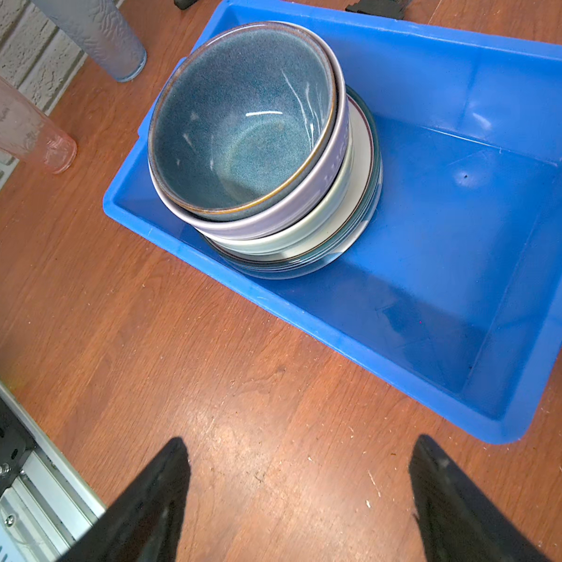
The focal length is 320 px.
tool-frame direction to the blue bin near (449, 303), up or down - Down.
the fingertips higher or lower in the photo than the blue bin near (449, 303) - Lower.
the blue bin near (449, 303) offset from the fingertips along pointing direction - 0.174 metres.
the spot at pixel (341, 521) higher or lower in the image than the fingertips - Lower.
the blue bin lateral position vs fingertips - 0.136 metres right.
